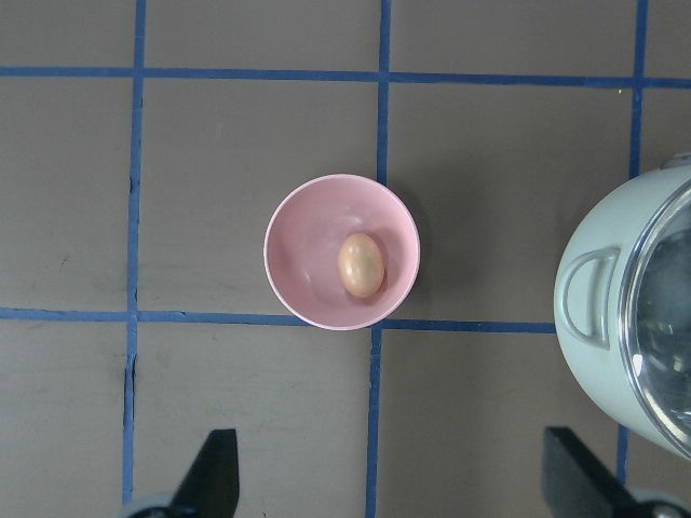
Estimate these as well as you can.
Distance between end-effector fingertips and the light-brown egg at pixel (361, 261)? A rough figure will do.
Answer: 0.29 metres
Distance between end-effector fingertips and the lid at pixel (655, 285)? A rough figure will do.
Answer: 0.39 metres
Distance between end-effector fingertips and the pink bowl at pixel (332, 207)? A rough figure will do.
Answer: 0.32 metres
